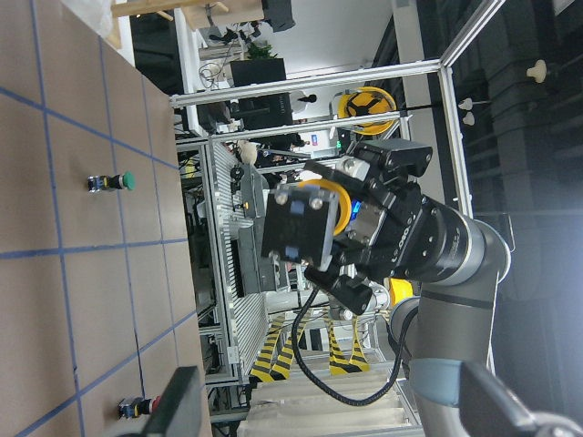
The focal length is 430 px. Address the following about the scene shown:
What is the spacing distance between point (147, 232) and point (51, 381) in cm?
46.9

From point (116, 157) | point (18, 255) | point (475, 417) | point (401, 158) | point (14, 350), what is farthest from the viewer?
point (116, 157)

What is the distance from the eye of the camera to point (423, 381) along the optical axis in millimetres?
452

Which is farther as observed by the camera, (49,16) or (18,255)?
(49,16)

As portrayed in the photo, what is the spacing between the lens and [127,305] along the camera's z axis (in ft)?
2.874

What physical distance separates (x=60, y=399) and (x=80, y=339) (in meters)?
0.099

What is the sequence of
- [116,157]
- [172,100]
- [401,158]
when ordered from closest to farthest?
[401,158] < [116,157] < [172,100]

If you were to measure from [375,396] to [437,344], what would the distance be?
12.0cm

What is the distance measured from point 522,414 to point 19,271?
2.112 ft

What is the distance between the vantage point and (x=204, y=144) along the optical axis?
72.74 inches

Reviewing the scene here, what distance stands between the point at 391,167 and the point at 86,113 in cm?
69.5

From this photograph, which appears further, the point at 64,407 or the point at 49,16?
the point at 49,16

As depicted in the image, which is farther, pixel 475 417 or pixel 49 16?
pixel 49 16

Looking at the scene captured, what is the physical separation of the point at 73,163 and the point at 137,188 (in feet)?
0.837

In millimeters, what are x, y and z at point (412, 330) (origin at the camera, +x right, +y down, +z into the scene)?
(128, 128, 484)

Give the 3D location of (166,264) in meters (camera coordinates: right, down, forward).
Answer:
(-0.348, 0.121, 1.116)

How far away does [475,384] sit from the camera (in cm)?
12.5

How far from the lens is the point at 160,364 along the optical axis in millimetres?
995

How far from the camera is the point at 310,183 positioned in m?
0.324

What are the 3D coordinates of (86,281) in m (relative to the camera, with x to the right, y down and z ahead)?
(-0.368, 0.110, 0.735)

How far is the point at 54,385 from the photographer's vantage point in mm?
612

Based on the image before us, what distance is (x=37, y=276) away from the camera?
615 millimetres

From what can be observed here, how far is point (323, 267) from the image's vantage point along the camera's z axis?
309mm
